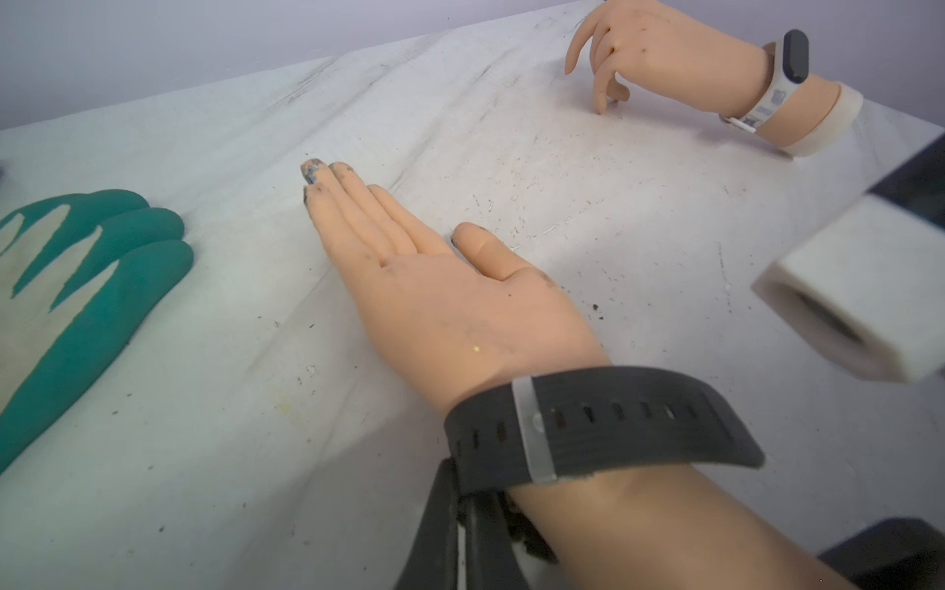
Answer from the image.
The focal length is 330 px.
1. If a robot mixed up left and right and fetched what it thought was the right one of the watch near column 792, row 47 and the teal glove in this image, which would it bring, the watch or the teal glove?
The teal glove
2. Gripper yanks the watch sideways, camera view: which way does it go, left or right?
Left
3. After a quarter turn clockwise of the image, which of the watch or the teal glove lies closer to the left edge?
The teal glove
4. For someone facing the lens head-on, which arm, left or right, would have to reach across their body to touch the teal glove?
Left
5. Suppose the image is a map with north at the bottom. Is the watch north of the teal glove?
No
